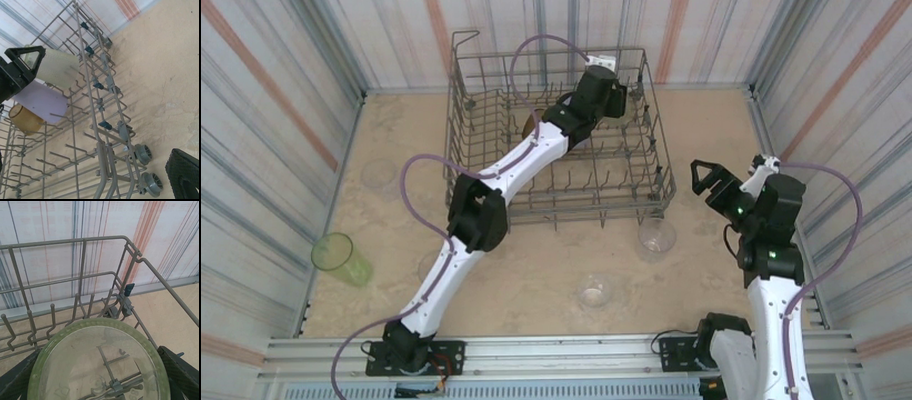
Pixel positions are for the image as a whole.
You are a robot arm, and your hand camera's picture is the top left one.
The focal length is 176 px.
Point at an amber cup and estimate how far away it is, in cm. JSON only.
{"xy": [24, 118], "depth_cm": 47.0}
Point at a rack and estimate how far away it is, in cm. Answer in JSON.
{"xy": [88, 81], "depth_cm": 25.3}
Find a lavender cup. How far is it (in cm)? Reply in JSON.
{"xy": [42, 103], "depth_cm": 41.0}
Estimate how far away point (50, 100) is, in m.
0.425
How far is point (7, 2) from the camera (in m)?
0.498
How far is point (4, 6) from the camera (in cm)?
50.5
